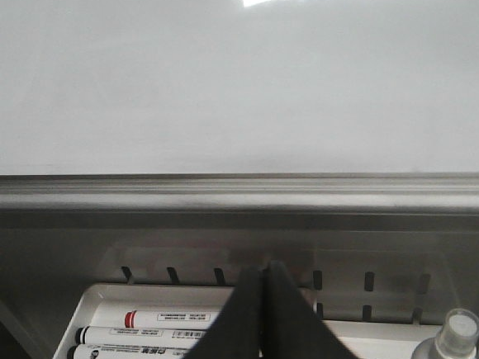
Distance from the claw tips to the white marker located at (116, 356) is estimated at 24.9 centimetres.
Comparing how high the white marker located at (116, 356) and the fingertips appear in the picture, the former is lower.
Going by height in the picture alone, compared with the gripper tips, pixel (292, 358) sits lower.
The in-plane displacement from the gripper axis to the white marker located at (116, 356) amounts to 11.4 centimetres to the left and 16.4 centimetres down.
